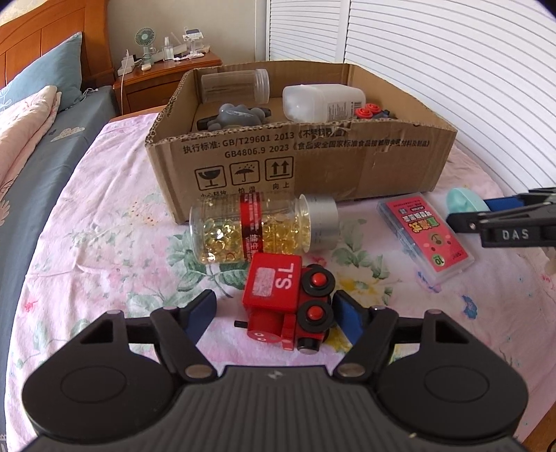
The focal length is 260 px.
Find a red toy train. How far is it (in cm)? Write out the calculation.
Location: (286, 297)
Edges: (244, 290), (333, 313)
Size in pixels = √((333 − 244)² + (313 − 290)²) = 92 px
Actual size ≈ 4.7 cm
Distance from the camera = focal length × actual size ÷ size in pixels = 260 × 4.7 ÷ 92 = 13.3 cm
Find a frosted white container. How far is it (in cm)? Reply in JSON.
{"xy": [334, 101], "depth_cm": 25.3}
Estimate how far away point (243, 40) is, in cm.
115.5
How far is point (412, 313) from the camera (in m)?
0.15
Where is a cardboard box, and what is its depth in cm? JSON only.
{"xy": [354, 159], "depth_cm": 18.0}
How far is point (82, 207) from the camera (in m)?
0.22
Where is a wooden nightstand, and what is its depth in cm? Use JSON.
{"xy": [151, 88], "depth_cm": 86.3}
